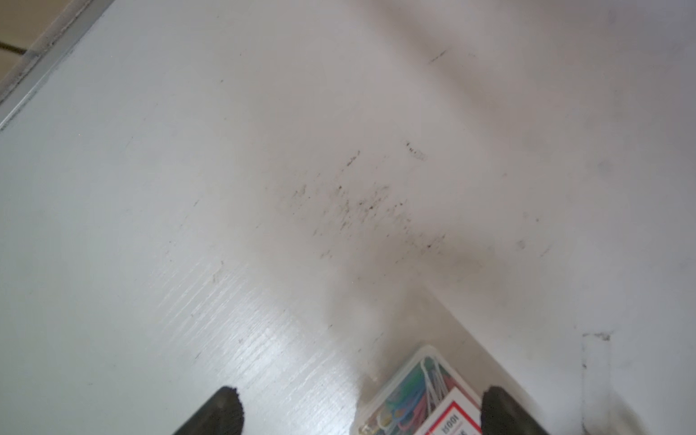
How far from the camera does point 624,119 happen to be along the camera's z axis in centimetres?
13.6

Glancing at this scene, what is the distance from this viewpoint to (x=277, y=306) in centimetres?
14.8

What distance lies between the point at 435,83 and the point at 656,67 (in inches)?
4.00

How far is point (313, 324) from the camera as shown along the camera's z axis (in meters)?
0.145

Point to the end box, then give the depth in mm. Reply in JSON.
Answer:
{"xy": [427, 431], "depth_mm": 115}

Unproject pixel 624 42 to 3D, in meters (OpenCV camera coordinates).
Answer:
(0.130, -0.077, 0.139)

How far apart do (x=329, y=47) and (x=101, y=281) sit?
16.2cm

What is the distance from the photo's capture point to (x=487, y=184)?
0.462 ft

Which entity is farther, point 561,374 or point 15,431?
point 15,431

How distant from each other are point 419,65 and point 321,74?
1.92 inches

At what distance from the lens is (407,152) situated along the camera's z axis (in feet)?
0.482

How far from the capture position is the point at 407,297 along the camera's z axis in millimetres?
141

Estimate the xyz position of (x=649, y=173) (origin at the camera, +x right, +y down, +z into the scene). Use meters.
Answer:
(0.139, -0.019, 0.133)

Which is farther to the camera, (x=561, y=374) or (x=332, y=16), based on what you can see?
(x=332, y=16)

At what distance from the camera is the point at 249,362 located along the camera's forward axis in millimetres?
148

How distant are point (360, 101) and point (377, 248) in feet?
0.224

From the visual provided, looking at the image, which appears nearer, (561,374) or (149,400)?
(561,374)

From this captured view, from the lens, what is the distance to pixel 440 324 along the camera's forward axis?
13.8cm
